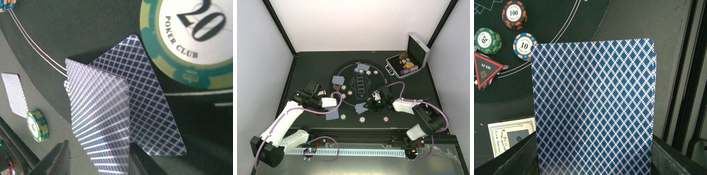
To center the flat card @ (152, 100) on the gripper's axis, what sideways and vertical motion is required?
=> 0.027 m to the right, 0.023 m up
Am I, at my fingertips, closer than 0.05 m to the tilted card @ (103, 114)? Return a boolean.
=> True
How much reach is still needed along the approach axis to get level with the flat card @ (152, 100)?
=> About 0.012 m
